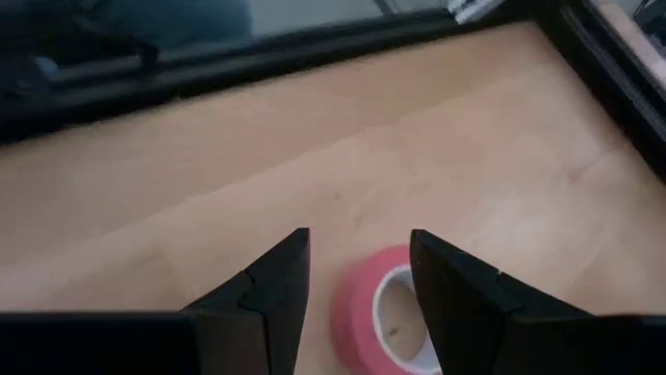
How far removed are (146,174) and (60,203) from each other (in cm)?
3.2

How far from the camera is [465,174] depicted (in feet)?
0.699

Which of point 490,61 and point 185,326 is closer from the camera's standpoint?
point 185,326

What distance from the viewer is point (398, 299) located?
165mm

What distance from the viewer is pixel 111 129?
0.150 metres

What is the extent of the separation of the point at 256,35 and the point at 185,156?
86 mm

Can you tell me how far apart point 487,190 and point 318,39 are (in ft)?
0.469

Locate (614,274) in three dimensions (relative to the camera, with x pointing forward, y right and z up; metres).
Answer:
(0.226, 0.191, -0.059)

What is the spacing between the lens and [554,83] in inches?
11.49

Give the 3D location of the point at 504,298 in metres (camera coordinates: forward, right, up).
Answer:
(0.063, 0.033, -0.021)

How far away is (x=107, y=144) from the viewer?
14.6 centimetres

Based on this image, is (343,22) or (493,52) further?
(493,52)

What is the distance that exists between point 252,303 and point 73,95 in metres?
0.140

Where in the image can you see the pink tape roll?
(383, 318)

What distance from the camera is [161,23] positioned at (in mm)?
175

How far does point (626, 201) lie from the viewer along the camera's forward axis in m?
0.263

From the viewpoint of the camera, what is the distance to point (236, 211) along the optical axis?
0.506 ft
